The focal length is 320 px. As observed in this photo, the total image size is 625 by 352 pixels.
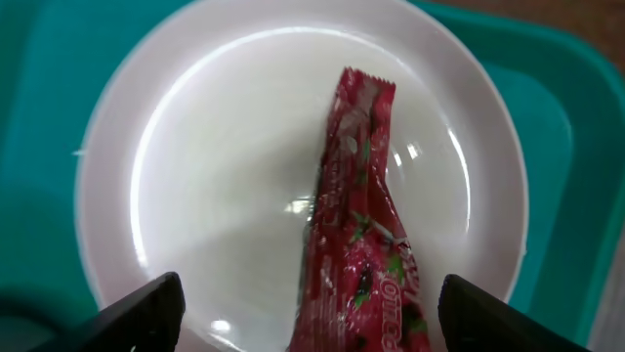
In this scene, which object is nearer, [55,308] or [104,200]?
[104,200]

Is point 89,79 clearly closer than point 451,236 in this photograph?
No

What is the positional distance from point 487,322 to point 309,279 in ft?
0.24

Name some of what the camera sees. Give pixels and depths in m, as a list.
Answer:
- red wrapper (356, 196): 0.122 m
- large white plate (216, 176): 0.152 m

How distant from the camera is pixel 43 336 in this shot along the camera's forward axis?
0.16 meters

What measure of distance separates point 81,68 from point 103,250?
0.318ft

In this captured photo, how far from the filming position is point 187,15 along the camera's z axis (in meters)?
0.14

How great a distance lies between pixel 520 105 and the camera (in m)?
0.14

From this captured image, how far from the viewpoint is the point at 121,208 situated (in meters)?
0.15

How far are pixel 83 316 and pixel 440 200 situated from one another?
0.19m

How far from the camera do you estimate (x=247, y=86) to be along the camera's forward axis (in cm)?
14.7

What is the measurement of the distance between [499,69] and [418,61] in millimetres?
37

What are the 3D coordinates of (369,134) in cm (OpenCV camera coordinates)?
(2.3, -1.5, 12.2)

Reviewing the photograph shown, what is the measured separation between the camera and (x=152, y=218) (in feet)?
0.49

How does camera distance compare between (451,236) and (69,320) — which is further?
(69,320)

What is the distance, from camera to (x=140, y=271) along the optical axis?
0.15 m

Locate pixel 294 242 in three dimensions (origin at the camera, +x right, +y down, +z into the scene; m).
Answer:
(-0.007, 0.032, 0.149)

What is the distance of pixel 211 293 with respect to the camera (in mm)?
152
